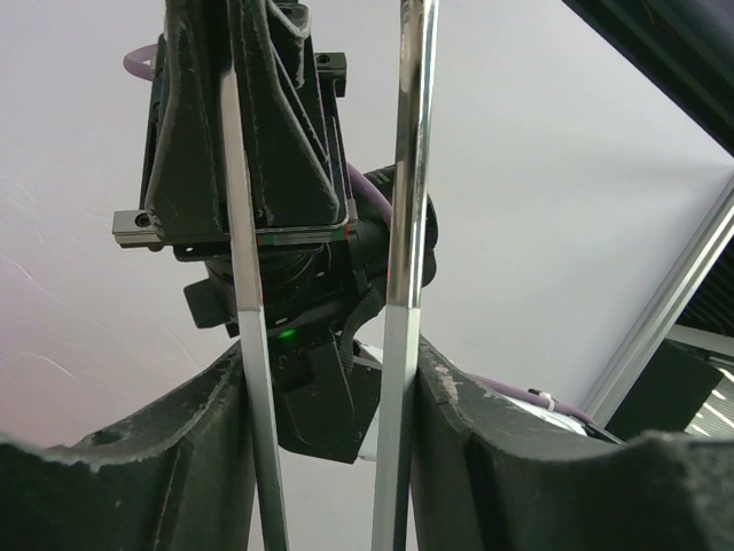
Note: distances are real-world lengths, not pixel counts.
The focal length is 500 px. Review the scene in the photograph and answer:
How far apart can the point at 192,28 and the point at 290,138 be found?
1.25 inches

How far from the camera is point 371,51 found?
2.005 feet

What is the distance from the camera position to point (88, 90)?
56.0cm

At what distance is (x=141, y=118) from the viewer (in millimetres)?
578

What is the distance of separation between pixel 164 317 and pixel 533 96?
55.9 cm

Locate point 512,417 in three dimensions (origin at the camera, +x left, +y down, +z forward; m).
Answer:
(-0.024, 0.024, 0.085)

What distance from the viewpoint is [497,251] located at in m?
0.684

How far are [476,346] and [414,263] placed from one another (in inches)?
24.07

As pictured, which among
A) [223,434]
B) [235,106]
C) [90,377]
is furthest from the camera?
[90,377]

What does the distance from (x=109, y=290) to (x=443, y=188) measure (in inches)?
17.33

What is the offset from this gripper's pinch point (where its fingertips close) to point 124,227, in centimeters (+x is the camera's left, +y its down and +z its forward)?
(6.7, -3.4, 0.4)

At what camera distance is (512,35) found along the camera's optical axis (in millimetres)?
649

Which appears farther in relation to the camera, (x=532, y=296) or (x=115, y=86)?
(x=532, y=296)

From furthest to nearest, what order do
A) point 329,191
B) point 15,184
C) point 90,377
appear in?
point 90,377 → point 15,184 → point 329,191

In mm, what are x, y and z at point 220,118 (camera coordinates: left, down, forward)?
(33, -36, 111)

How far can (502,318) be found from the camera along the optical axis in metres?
0.698

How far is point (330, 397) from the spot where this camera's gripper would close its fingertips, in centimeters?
10.9

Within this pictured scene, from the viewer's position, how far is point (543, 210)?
2.270 ft

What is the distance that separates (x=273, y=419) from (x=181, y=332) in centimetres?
54.7

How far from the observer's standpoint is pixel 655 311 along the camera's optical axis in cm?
75.0

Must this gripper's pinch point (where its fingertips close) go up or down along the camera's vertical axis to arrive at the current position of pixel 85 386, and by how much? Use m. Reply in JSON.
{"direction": "down", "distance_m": 0.119}

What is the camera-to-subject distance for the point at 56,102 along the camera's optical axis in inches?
21.81

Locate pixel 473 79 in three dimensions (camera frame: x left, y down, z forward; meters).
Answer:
(-0.135, -0.252, 0.645)

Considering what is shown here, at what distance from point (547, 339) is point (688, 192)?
30.1cm

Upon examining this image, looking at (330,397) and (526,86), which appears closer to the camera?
(330,397)

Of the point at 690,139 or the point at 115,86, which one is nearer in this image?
the point at 115,86

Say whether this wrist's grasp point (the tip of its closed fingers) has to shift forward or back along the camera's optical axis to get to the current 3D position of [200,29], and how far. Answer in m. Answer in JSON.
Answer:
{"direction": "back", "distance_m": 0.051}
